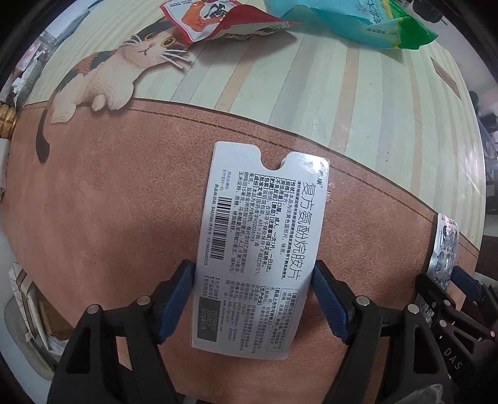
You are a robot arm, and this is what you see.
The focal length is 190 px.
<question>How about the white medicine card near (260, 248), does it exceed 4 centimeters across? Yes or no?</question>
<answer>Yes.</answer>
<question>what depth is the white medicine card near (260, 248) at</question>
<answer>Approx. 112 millimeters.</answer>
